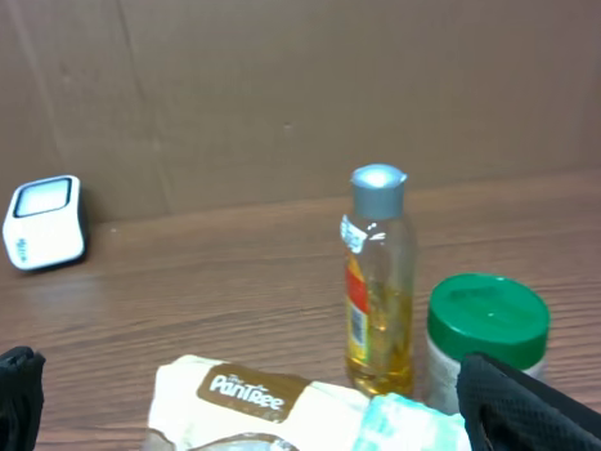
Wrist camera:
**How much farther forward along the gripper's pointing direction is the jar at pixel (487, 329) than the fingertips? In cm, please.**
about 11.6cm

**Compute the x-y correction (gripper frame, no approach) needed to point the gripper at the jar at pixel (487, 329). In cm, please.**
right 12.9cm, then down 8.4cm

